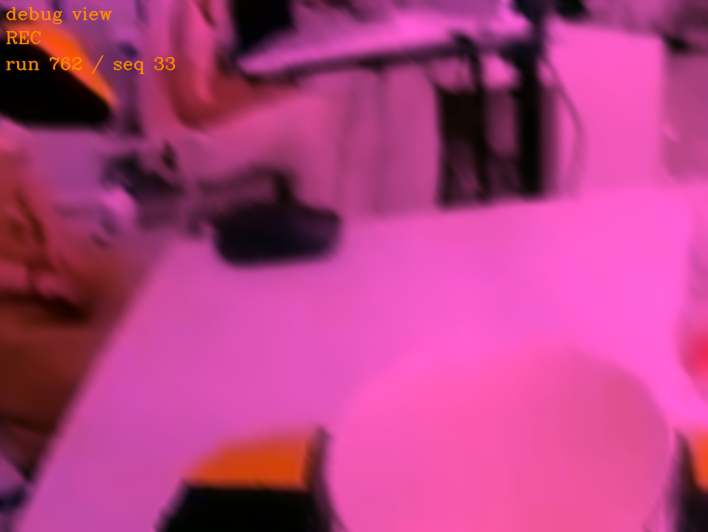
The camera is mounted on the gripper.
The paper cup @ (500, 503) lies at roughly 94 mm from the camera.
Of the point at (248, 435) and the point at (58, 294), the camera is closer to the point at (248, 435).
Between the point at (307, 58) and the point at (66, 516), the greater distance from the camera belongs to the point at (307, 58).
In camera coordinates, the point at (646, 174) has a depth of 1769 mm.
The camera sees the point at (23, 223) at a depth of 823 mm.
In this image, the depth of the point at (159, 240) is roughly 1299 mm.
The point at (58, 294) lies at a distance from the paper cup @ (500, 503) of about 856 mm.
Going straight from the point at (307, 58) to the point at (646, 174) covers 1651 mm.
